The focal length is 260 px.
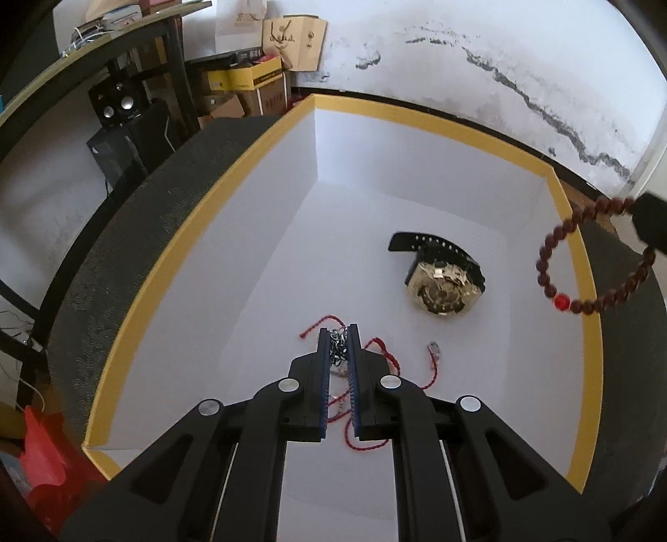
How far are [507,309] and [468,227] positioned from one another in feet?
0.326

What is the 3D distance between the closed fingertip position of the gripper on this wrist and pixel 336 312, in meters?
0.075

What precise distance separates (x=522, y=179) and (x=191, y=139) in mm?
488

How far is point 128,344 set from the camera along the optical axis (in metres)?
0.087

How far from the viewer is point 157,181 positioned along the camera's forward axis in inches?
11.84

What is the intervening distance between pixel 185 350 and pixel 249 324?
67 millimetres

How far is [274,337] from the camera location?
7.59 inches

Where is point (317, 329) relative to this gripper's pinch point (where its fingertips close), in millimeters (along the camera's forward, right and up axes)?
(68, -13, -12)

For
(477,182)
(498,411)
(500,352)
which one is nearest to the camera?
(498,411)

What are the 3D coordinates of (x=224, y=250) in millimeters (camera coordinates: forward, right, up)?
(155, -71, 13)

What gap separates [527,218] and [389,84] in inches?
54.71

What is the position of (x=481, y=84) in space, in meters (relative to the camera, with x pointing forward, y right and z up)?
(0.941, 0.808, 1.018)

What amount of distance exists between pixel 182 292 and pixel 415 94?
1.549 metres

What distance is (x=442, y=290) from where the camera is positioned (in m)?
0.182

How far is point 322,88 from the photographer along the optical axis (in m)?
1.287

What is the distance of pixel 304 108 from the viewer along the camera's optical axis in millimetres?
193

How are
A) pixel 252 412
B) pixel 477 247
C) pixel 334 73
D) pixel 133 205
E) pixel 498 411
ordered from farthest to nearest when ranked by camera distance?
pixel 334 73 > pixel 133 205 > pixel 477 247 > pixel 498 411 > pixel 252 412

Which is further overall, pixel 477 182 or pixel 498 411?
pixel 477 182

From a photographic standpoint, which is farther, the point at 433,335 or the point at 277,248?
the point at 277,248

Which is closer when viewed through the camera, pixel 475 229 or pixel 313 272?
pixel 313 272

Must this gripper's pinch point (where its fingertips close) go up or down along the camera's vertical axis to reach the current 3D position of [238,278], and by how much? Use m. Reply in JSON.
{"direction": "up", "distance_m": 0.029}

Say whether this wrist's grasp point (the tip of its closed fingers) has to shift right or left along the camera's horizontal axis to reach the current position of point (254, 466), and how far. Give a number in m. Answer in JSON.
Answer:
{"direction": "left", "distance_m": 0.019}

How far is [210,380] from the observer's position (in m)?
0.171

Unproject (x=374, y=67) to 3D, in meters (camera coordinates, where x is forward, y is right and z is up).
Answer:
(1.089, 0.230, 1.140)

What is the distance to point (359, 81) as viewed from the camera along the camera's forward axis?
1.191 metres

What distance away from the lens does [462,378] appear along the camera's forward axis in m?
0.175

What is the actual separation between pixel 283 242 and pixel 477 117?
4.985ft
